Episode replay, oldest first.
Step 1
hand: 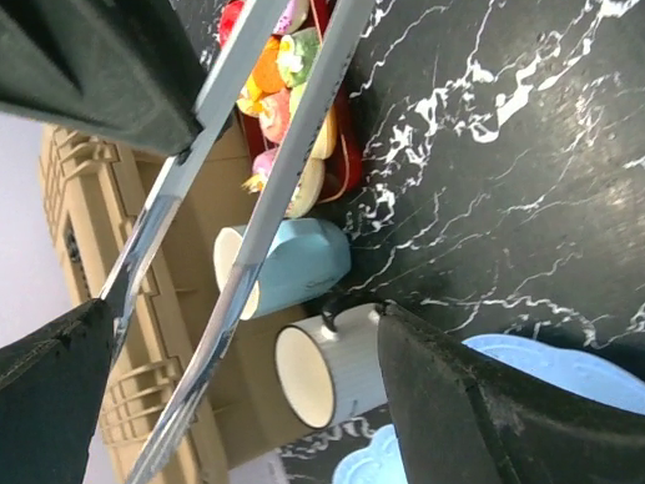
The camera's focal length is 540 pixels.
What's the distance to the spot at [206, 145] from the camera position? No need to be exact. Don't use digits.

Sixteen centimetres

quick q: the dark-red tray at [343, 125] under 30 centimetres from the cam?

No

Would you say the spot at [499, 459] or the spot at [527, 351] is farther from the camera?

The spot at [527, 351]

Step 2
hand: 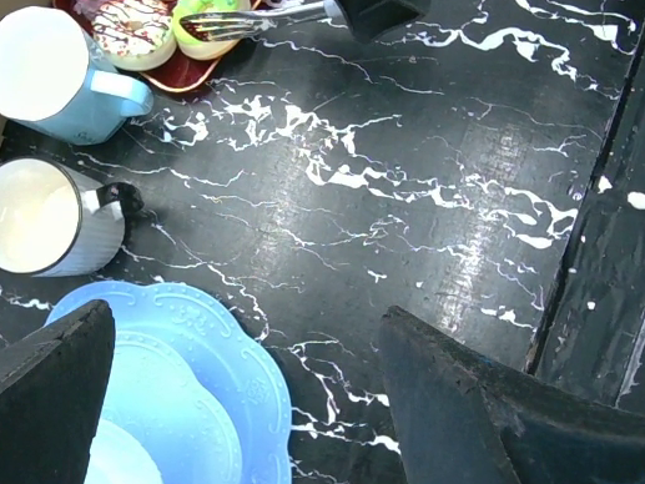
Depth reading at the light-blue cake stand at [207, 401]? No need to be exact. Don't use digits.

Thirty-three centimetres

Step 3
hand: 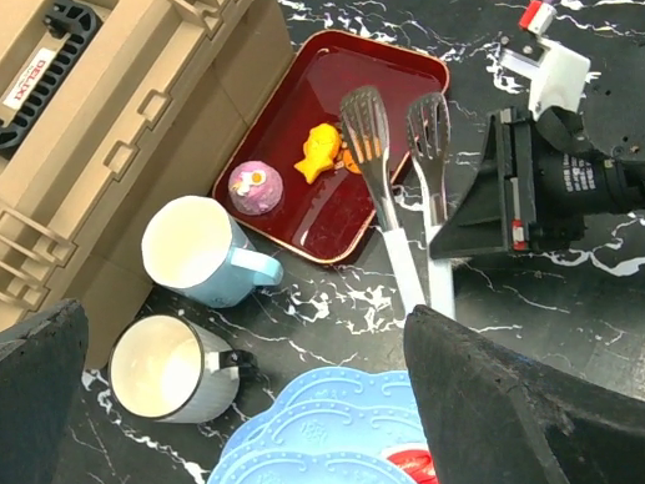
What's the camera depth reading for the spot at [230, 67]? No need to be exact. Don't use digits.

Fifty-one centimetres

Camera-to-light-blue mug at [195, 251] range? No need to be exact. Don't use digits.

Forty-four centimetres

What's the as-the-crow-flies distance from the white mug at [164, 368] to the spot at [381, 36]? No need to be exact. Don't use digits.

Forty-two centimetres

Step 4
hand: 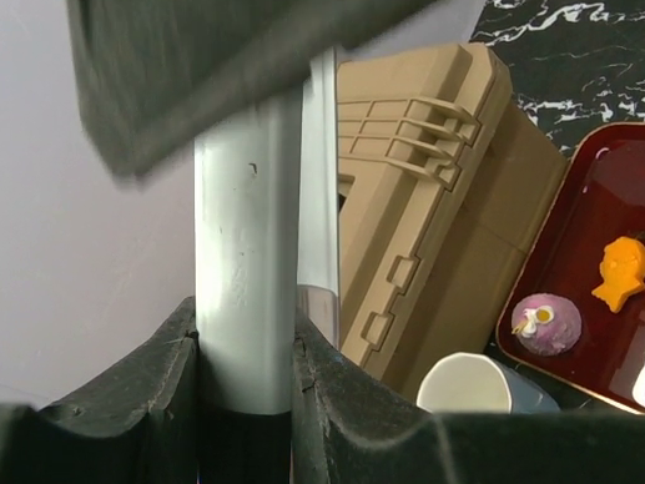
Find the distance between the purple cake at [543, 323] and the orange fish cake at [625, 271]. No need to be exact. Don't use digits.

Eight centimetres

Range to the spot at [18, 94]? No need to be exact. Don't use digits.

Fifty-two centimetres

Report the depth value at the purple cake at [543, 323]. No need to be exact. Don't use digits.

Forty-nine centimetres

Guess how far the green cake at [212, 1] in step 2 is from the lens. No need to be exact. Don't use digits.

Forty-two centimetres

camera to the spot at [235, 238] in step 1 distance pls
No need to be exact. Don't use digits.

Forty-seven centimetres

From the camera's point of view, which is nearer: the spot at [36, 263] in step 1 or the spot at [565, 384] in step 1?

The spot at [565, 384] in step 1

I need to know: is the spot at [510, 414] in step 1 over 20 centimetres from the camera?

No

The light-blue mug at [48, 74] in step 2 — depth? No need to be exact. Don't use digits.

Thirty-six centimetres

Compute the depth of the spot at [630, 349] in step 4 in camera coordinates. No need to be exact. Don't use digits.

Forty-seven centimetres

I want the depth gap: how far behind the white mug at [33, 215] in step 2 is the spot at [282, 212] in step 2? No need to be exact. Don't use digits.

Nine centimetres

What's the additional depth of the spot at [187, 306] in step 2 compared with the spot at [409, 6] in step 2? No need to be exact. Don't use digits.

Twelve centimetres

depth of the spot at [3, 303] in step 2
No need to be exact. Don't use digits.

Forty-five centimetres

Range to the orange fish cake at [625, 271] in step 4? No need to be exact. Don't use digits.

Forty-eight centimetres

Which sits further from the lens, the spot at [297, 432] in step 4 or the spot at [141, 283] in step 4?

The spot at [141, 283] in step 4

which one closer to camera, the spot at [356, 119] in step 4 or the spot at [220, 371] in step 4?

The spot at [220, 371] in step 4

